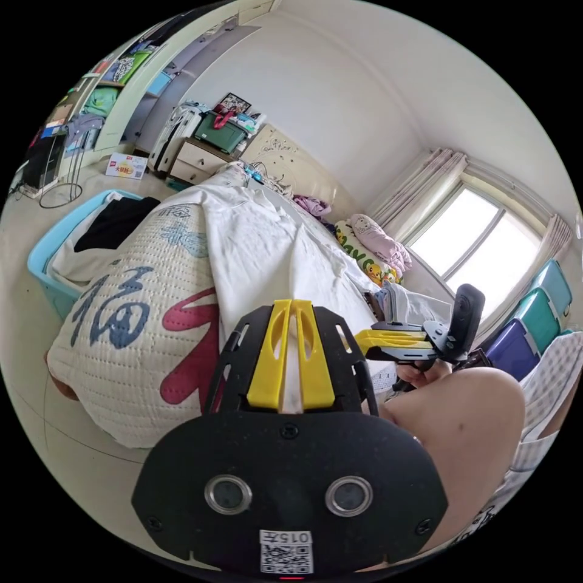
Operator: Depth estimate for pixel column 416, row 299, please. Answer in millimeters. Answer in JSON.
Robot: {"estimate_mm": 657}
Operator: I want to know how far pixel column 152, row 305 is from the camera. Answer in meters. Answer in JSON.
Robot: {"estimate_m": 0.134}
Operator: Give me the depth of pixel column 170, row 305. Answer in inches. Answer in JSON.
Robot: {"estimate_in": 5.9}
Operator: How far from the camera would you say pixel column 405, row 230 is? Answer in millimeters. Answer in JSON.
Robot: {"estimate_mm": 1993}
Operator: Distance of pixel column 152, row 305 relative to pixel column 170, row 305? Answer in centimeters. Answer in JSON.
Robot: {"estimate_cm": 2.0}
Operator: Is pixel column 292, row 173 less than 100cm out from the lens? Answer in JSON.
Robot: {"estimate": false}
